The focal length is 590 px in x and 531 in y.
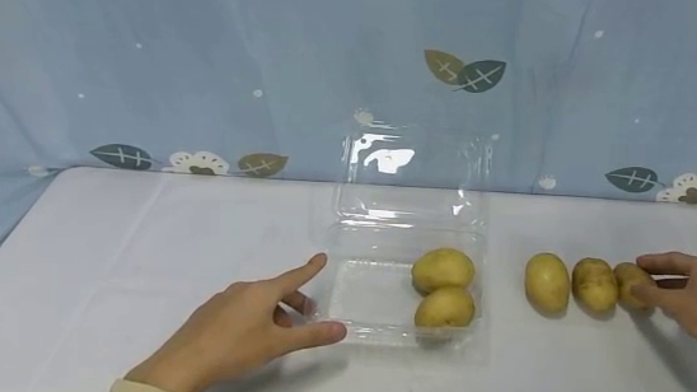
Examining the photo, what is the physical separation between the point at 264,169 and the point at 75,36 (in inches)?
10.18

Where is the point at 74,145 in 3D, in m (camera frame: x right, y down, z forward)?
(-0.312, -0.068, 0.743)

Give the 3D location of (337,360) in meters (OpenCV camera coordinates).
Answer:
(-0.007, 0.167, 0.591)

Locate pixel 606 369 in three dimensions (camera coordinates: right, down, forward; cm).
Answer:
(25.1, 18.8, 57.6)

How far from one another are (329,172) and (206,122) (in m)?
0.157

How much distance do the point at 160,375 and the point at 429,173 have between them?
0.376m

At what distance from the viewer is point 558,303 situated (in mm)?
609

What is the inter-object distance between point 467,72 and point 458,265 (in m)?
0.226

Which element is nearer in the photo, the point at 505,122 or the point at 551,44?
the point at 551,44

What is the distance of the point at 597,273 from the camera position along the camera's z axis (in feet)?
1.983

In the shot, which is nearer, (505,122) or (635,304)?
(635,304)

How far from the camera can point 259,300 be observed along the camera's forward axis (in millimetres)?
523

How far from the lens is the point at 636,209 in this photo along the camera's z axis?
72.5 cm

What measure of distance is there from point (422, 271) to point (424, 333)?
76 mm

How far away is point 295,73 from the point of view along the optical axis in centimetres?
63.6

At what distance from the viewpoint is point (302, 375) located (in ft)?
1.919

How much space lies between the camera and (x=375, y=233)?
691 mm

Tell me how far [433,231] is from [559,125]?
200 mm

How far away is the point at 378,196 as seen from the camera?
744 mm

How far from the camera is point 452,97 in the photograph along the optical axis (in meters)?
0.638
